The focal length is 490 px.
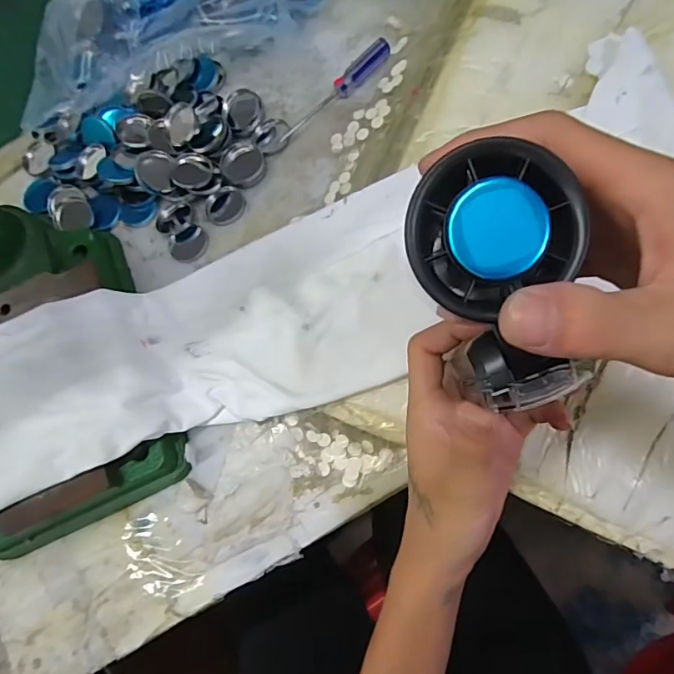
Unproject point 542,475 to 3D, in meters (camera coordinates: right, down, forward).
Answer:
(0.128, 0.086, 0.288)

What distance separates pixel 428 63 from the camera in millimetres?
365

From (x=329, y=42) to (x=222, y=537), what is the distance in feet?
1.281

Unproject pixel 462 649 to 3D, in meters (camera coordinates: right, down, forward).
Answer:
(0.116, 0.288, 0.422)

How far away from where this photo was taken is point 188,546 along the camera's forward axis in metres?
0.334

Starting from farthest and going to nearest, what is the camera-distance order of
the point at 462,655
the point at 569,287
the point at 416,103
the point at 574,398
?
1. the point at 462,655
2. the point at 416,103
3. the point at 574,398
4. the point at 569,287

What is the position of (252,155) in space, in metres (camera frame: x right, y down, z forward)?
(-0.062, -0.135, 0.389)

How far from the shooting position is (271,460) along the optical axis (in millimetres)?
334

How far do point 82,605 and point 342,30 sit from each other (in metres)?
0.474

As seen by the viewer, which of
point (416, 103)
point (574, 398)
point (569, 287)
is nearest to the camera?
point (569, 287)

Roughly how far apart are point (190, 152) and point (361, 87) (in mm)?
140

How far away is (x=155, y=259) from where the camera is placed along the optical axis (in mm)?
400

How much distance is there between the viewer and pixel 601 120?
0.320 metres

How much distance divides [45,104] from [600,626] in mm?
1143

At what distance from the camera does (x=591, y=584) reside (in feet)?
2.806

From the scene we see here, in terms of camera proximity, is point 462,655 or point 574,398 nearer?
point 574,398

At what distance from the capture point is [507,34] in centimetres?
35.1

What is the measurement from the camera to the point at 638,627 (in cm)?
84.8

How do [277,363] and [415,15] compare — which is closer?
[277,363]

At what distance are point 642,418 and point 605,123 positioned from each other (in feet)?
0.632

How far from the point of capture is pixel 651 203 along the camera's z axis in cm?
15.2

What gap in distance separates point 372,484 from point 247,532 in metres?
0.093

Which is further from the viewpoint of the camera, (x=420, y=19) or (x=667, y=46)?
(x=420, y=19)
